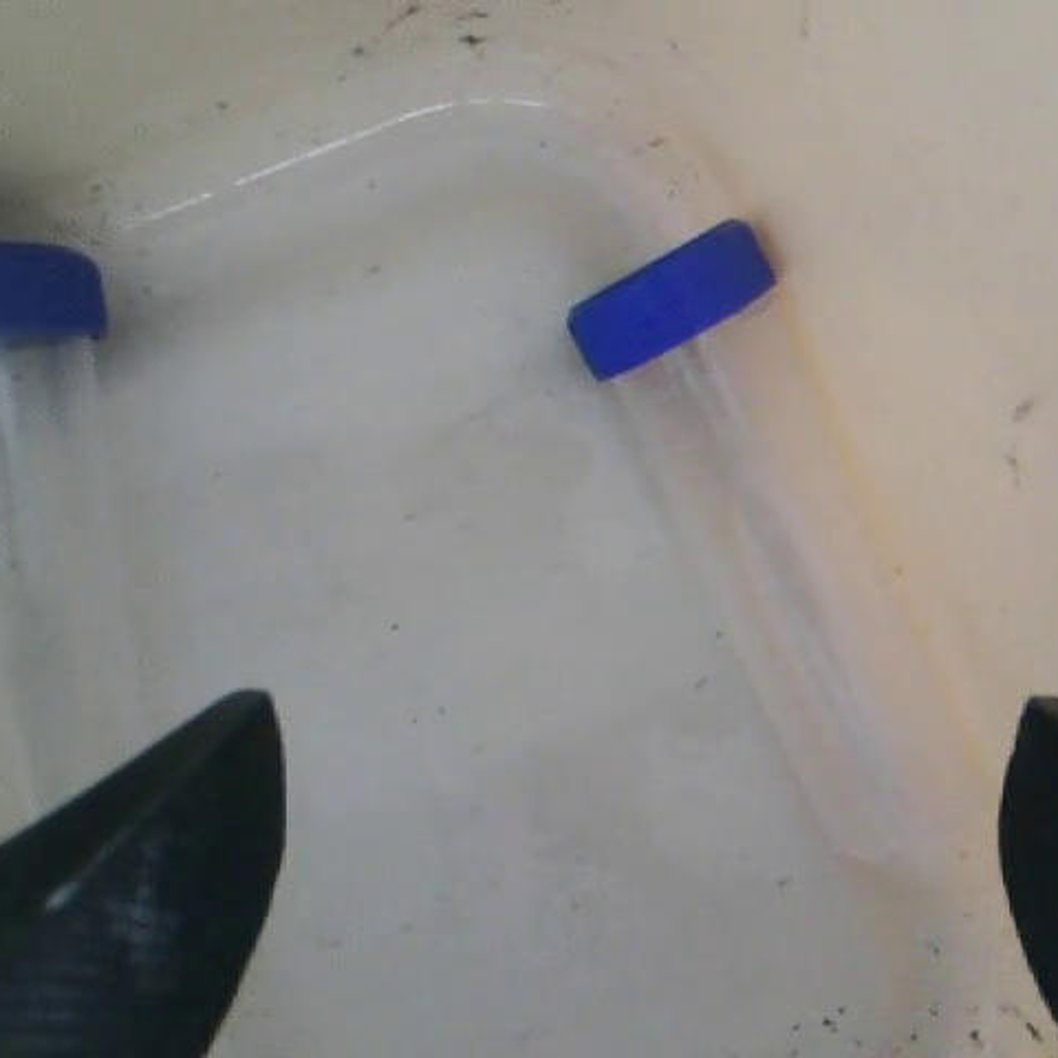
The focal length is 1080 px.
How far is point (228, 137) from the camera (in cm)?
17.8
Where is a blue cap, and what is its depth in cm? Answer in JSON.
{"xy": [25, 292], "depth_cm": 15.8}
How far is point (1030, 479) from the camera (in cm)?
13.0
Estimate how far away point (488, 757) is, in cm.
19.5
